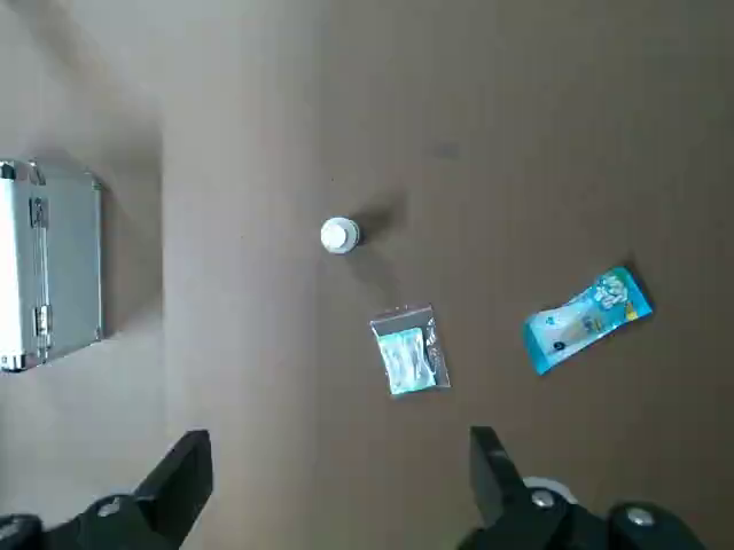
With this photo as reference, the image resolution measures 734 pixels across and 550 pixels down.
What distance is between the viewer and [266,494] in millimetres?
678

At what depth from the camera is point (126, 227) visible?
64.8cm

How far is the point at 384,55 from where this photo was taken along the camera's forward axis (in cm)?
59.5

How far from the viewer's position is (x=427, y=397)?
64.3 centimetres

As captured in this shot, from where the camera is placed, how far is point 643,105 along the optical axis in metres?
0.579

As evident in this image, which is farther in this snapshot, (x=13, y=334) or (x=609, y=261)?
(x=609, y=261)

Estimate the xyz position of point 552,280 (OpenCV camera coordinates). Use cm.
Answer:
(25.4, 0.4, 61.2)

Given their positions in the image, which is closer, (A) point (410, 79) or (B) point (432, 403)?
(A) point (410, 79)

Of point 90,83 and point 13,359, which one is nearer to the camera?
point 13,359

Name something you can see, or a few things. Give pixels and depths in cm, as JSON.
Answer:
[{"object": "case", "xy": [46, 269], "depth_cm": 54.8}]

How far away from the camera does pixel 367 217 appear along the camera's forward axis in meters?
0.621

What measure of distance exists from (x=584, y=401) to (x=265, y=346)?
46.5cm

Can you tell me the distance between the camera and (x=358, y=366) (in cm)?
64.5

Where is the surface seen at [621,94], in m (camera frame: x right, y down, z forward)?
(0.332, -0.240, 0.579)

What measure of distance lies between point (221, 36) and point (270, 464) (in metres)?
0.624

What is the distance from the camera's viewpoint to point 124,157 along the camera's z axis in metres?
0.637

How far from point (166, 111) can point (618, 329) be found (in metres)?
0.703

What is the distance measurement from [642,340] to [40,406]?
0.904 metres
